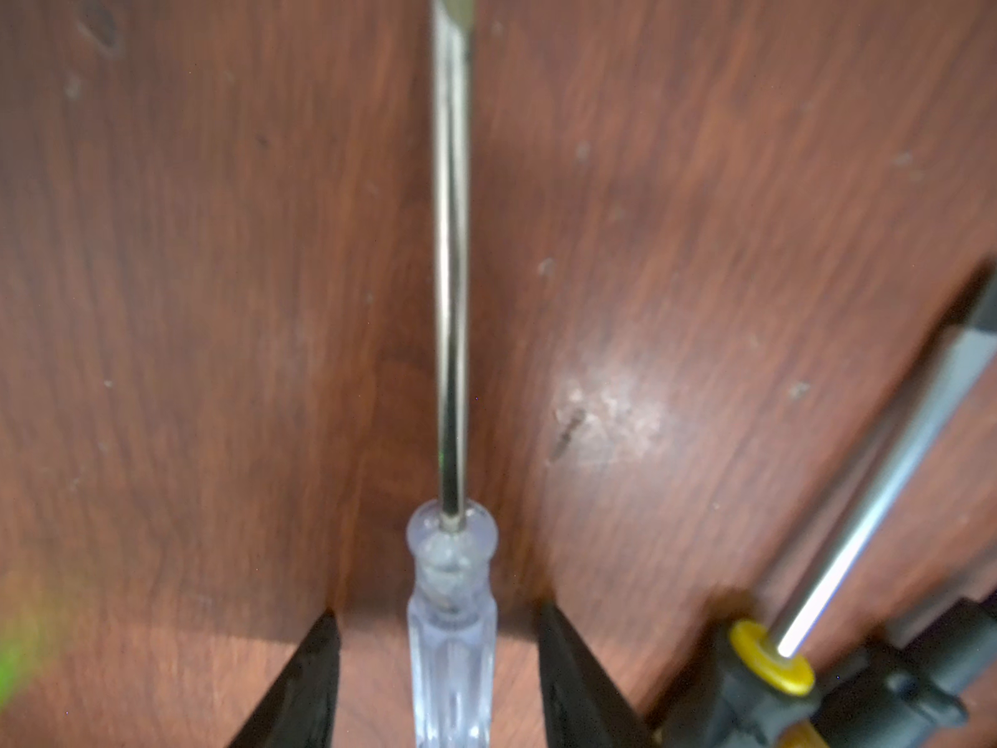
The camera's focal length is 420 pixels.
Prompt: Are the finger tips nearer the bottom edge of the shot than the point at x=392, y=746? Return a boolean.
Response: false

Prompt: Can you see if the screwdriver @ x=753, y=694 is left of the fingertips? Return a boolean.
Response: false

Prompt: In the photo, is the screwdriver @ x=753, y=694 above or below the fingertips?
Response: below

